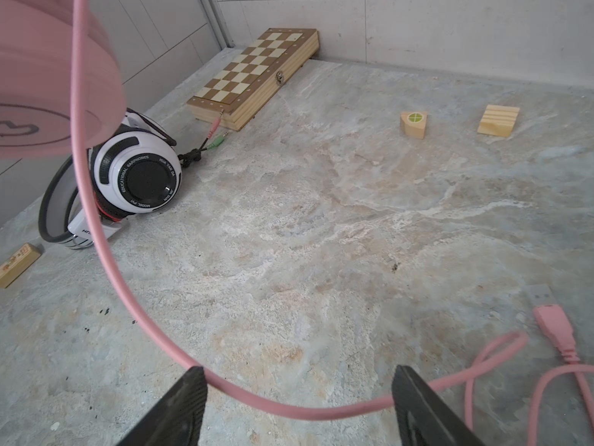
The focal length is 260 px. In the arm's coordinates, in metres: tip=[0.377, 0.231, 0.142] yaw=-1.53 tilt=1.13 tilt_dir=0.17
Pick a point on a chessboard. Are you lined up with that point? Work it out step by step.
Chessboard: at (242, 86)
Spot straight below the gripper: (336, 412)
Error right in the image ≈ -0.109 m
Error up in the image ≈ 0.423 m
Image right, in the arm's axes = (cos(yaw), sin(yaw)) = (cos(-1.53), sin(-1.53)) = (0.041, -0.999)
Image up, in the arm's axes = (-sin(yaw), cos(yaw)) = (0.999, 0.041)
Move = error right × image right + error up × image up = -0.109 × (0.041, -0.999) + 0.423 × (0.999, 0.041) = (0.418, 0.126) m
Goal = tip + move = (0.377, 0.231) + (0.418, 0.126) = (0.795, 0.357) m
Distance to move = √(0.418² + 0.126²) = 0.437 m
Lined up (within 0.02 m)? 0.437 ≥ 0.02, so no
